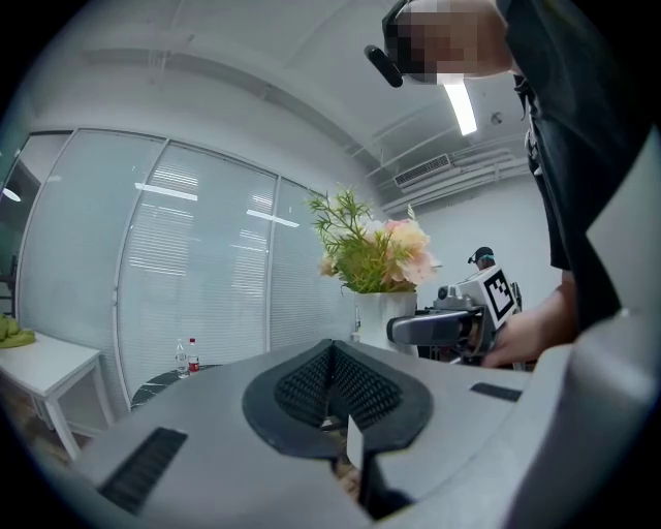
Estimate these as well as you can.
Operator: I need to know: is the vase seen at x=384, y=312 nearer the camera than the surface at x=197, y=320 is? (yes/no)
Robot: yes
